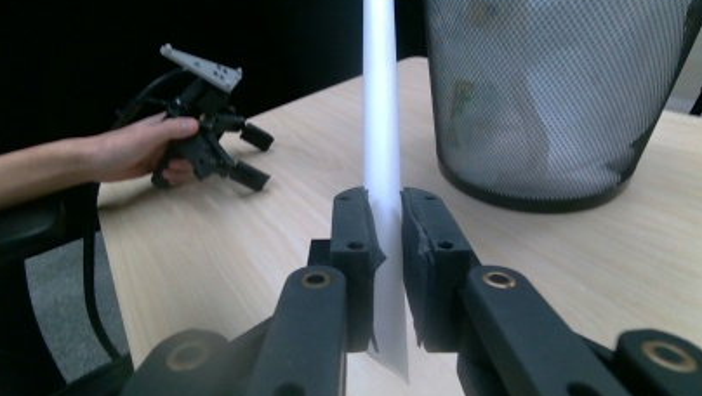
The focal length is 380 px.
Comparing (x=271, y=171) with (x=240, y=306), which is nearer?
(x=240, y=306)

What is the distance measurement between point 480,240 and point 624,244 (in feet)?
0.360

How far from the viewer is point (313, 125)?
0.557 meters

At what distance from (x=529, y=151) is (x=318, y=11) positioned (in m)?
1.246

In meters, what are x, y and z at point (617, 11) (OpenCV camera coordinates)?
(0.171, -0.120, 0.239)

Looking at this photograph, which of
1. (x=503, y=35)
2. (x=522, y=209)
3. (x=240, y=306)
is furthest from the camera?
(x=522, y=209)

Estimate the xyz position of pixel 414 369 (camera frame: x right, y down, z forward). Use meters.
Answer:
(0.040, 0.109, 0.241)

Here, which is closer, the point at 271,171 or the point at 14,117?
the point at 271,171

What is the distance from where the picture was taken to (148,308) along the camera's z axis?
31.2 centimetres

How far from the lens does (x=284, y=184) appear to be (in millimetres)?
439

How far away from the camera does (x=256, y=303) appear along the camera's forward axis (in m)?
0.301

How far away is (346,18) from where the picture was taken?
4.693ft

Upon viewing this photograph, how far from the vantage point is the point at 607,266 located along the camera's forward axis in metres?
0.283

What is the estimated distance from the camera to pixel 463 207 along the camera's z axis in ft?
1.188

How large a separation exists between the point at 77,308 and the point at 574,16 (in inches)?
61.38

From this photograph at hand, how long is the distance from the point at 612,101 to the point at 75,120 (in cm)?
126.5

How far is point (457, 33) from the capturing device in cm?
29.3

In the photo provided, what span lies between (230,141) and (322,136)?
138 mm

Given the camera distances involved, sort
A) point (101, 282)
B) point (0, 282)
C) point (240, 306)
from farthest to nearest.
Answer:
point (101, 282) → point (0, 282) → point (240, 306)

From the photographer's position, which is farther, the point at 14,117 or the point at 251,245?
the point at 14,117

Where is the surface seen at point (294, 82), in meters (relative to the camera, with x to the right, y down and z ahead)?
(-0.212, -0.433, 1.410)

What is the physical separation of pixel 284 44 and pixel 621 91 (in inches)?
48.47

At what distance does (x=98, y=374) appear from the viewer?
1.429 feet
